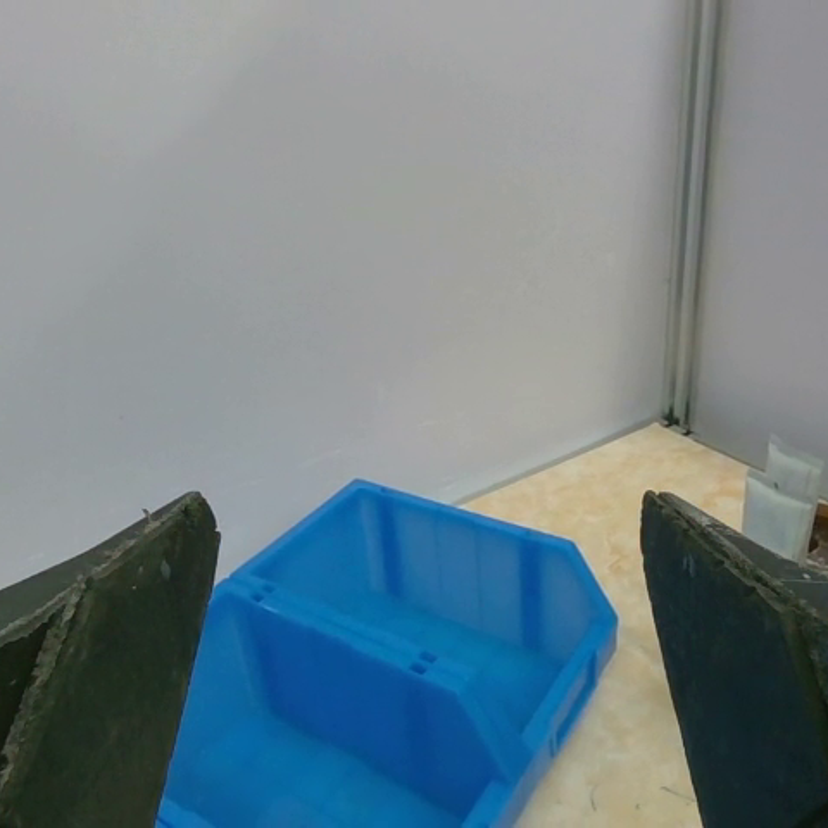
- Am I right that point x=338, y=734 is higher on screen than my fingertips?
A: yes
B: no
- B
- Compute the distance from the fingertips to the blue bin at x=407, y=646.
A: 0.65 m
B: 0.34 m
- B
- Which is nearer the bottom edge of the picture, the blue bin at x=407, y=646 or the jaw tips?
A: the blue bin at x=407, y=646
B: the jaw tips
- A
